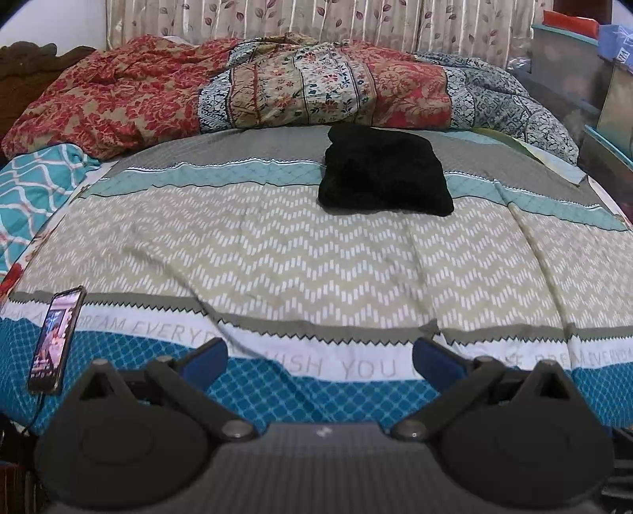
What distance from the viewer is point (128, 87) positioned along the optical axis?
0.589 metres

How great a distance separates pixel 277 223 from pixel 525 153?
2.309ft

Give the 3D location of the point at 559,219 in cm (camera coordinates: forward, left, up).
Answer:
(42.9, -45.5, 10.1)

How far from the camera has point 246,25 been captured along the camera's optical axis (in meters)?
0.875

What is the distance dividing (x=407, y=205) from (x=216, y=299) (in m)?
0.298

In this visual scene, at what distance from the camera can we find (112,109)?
55.6cm

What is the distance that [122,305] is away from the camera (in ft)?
0.922

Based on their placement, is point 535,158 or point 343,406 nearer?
point 343,406

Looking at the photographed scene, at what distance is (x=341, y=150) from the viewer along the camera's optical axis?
0.394 m

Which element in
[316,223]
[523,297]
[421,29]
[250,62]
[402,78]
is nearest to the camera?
[523,297]

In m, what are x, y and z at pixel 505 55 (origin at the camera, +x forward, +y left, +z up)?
(0.911, -0.866, 1.035)

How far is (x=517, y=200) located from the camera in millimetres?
461

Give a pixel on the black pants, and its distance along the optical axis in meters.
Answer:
[384, 178], 0.393 meters

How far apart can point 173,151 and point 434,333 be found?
0.626 meters

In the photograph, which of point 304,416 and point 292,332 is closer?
point 304,416

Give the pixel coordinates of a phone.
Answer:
(57,340)

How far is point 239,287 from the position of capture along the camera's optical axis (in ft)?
1.028

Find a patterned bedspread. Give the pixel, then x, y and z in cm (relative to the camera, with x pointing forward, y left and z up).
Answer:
(317, 269), at (34.1, 0.8, 0.3)

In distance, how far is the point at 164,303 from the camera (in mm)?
289

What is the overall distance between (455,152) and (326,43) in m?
0.588
